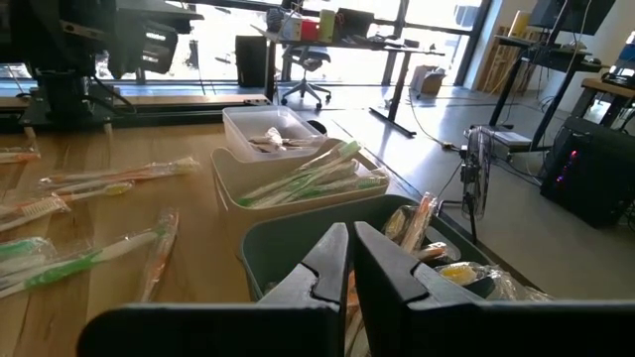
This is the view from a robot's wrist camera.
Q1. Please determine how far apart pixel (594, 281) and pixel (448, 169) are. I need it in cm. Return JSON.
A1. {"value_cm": 116}

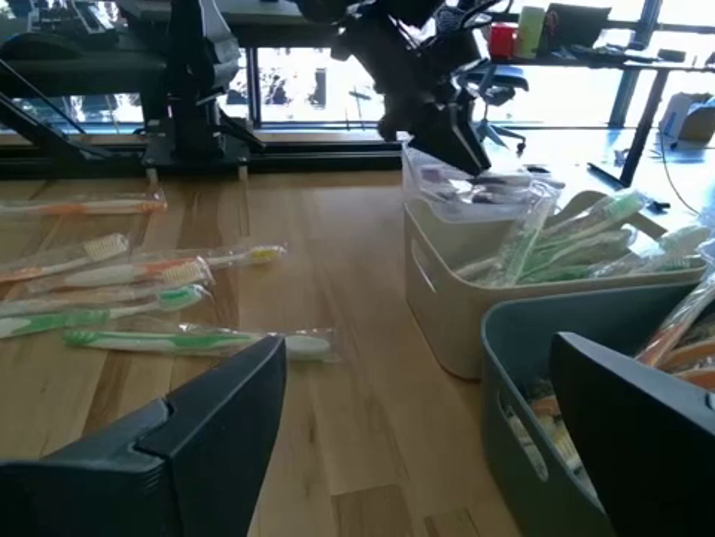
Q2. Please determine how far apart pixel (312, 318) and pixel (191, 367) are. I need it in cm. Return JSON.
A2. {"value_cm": 10}

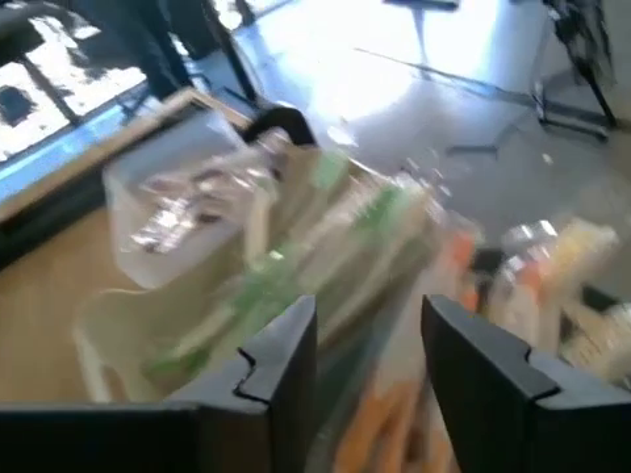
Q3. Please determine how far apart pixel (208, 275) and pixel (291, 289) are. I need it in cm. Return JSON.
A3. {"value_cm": 8}

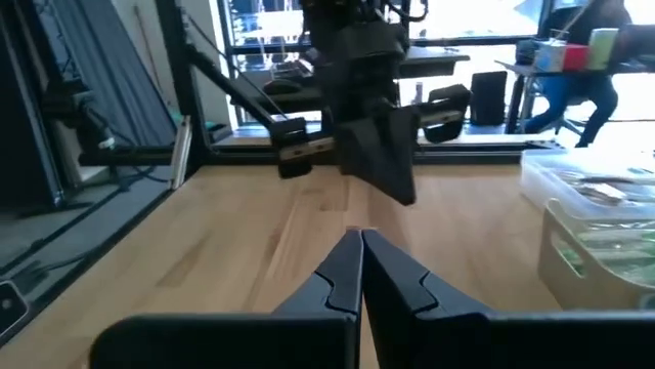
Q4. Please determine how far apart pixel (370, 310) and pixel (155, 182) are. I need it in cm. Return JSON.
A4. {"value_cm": 65}

